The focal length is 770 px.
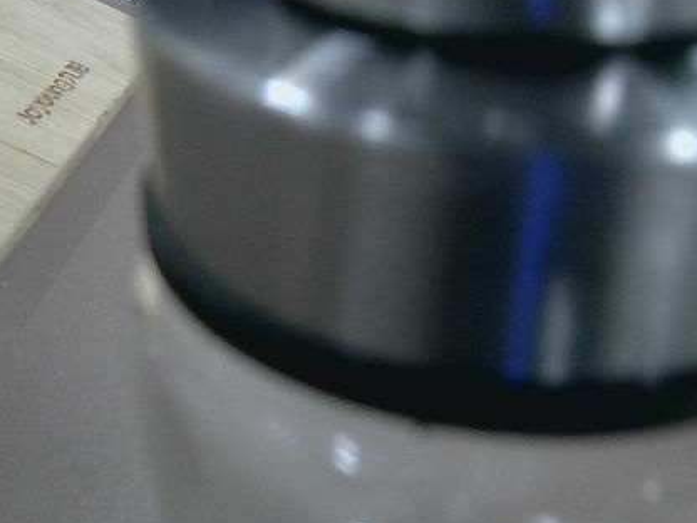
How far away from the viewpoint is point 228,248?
321 millimetres

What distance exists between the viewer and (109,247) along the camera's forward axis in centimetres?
31.5

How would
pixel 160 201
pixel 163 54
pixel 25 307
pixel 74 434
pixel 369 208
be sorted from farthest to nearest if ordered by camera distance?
pixel 163 54 → pixel 160 201 → pixel 369 208 → pixel 25 307 → pixel 74 434

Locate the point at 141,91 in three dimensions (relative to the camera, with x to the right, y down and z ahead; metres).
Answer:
(-0.111, -0.091, 0.414)

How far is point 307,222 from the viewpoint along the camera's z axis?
1.001ft

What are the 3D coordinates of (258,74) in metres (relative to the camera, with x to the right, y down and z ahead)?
(-0.039, -0.082, 0.340)

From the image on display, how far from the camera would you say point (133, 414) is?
0.257m

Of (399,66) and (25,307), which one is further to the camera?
(399,66)

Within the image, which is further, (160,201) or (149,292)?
(160,201)

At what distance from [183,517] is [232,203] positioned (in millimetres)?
133

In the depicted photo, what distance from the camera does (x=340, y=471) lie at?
0.894 feet

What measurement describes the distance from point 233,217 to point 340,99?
6.6cm

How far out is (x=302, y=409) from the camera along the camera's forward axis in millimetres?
291

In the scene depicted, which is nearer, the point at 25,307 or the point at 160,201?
the point at 25,307

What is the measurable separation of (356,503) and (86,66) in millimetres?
254

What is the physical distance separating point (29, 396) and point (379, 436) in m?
0.125

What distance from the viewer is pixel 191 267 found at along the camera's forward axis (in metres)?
0.326

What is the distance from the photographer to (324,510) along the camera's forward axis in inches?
10.12

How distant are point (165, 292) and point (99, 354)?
0.051 m

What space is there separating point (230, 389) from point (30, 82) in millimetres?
174

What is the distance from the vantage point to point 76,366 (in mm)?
261

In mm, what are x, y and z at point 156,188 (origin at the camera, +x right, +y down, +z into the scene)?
(-89, -34, 357)

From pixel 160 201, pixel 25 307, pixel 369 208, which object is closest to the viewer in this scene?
pixel 25 307
